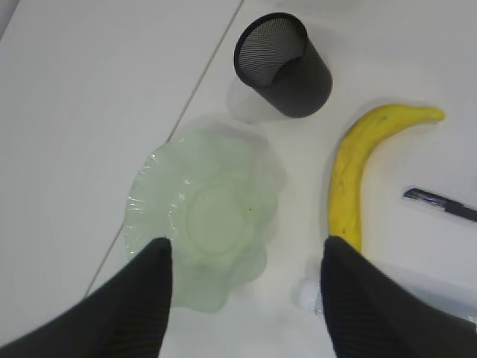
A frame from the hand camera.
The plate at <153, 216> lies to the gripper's left.
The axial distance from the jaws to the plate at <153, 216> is 0.347 metres.
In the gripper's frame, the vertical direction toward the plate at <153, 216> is down.
